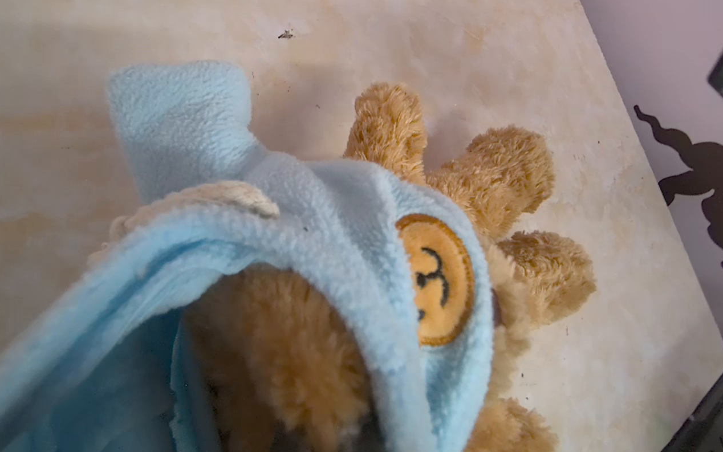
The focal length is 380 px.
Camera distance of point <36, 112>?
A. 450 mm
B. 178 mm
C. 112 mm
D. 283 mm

B

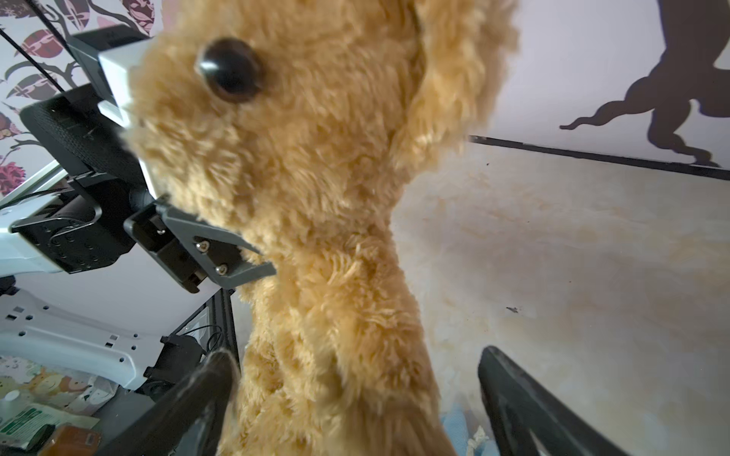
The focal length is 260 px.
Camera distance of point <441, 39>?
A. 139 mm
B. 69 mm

B

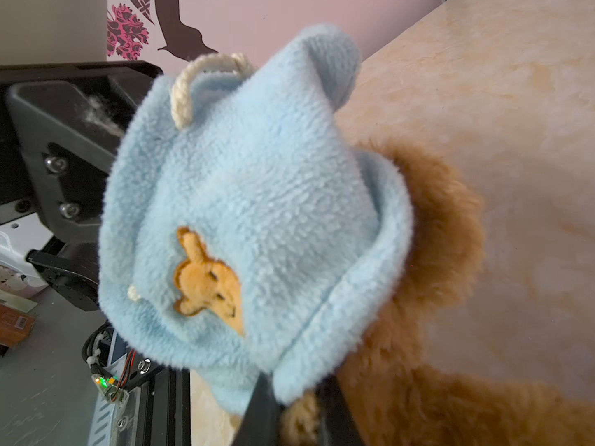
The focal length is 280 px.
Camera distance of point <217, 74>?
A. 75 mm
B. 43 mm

A

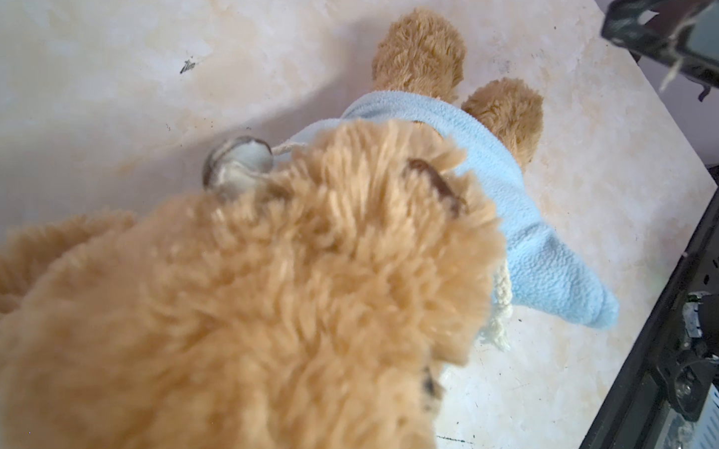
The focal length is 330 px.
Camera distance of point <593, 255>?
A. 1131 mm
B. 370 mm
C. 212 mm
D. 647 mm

B

